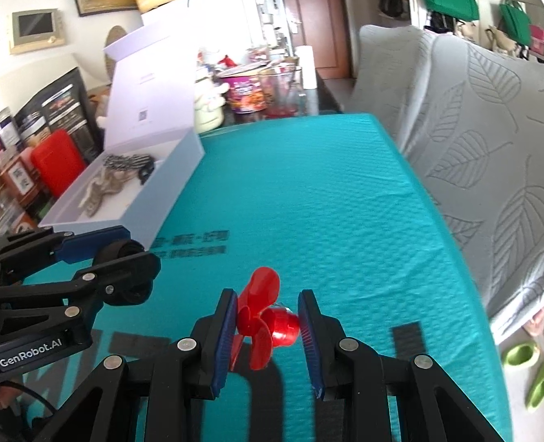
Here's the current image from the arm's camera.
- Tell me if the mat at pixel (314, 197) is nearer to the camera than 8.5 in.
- nope
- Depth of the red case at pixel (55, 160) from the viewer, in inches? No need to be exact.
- 13 in
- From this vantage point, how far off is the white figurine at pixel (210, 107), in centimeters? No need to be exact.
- 45 cm
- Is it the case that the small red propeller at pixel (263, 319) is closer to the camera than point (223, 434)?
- yep
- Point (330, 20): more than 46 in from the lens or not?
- yep
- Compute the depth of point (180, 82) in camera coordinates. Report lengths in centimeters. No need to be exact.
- 37 cm
